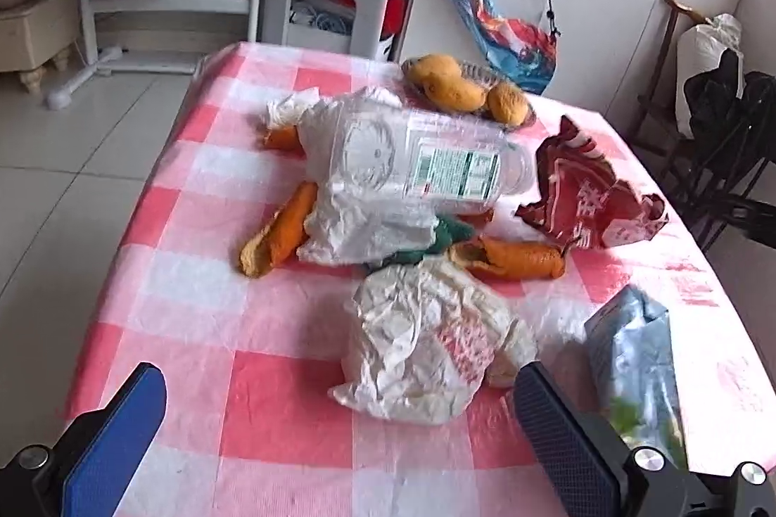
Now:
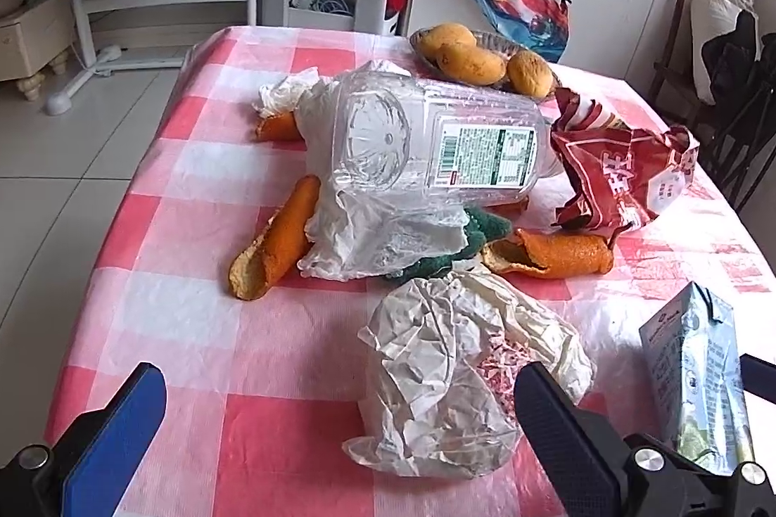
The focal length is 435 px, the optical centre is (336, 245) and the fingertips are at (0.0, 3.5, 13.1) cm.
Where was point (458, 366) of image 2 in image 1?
[422, 332]
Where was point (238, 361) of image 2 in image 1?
[245, 325]
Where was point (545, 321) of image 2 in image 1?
[496, 305]
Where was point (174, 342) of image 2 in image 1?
[191, 307]
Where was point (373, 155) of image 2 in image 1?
[363, 166]
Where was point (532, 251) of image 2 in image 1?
[490, 253]
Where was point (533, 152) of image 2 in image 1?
[497, 172]
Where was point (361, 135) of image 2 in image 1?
[355, 149]
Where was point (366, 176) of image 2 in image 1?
[356, 183]
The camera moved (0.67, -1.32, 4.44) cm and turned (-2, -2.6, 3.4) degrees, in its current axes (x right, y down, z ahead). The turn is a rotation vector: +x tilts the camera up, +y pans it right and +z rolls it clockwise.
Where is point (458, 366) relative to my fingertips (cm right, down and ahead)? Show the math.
Match in image 1: (422, 332)
Lens distortion: small
Corrected for the turn = (422, 332) rotated by (2, 2.6, -3.4) degrees = (447, 311)
Parallax in y = 311 - 366 = -55 px
Pixels from centre = 311 - 245 = 66 px
Depth = (focal length · move down - pixels from centre · move ahead) / parallax = (435 · (-1.32) - 66 · 4.44) / (-55) = (-574.2 - 293.04) / (-55) = -867.24 / (-55) = 15.8 cm
Right of the camera ≈ 4.7 cm
Down from the camera ≈ 4.7 cm
Offset = (right, down, depth) - fingertips = (4.7, 4.7, 15.8) - (0.0, 3.5, 13.1) = (4.7, 1.2, 2.7) cm
Is that point where the fingertips would close? no
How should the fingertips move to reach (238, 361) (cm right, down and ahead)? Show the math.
Match in image 1: (245, 325)
Lens distortion: small
Corrected for the turn = (245, 325) rotated by (2, 2.6, -3.4) degrees = (270, 313)
Parallax in y = 313 - 361 = -48 px
Pixels from centre = 313 - 245 = 68 px
Depth = (focal length · move down - pixels from centre · move ahead) / parallax = (435 · (-1.32) - 68 · 4.44) / (-48) = (-574.2 - 301.92) / (-48) = -876.12 / (-48) = 18.3 cm
Right of the camera ≈ -4.3 cm
Down from the camera ≈ 5.1 cm
Offset = (right, down, depth) - fingertips = (-4.3, 5.1, 18.3) - (0.0, 3.5, 13.1) = (-4.3, 1.6, 5.2) cm
Is that point where the fingertips would close? no
